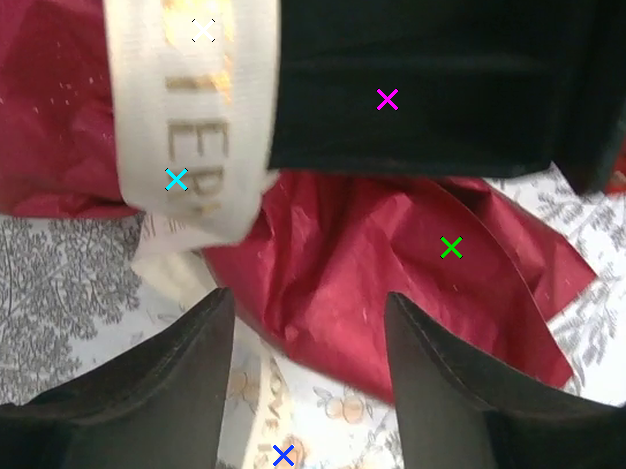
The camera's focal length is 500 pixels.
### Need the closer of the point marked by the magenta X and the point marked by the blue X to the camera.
The point marked by the magenta X.

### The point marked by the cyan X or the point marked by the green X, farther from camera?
The point marked by the green X.

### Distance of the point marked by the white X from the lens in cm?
7.3 cm.

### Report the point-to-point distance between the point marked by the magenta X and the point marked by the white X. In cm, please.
3.8 cm.

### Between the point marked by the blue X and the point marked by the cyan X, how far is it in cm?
19.1 cm.

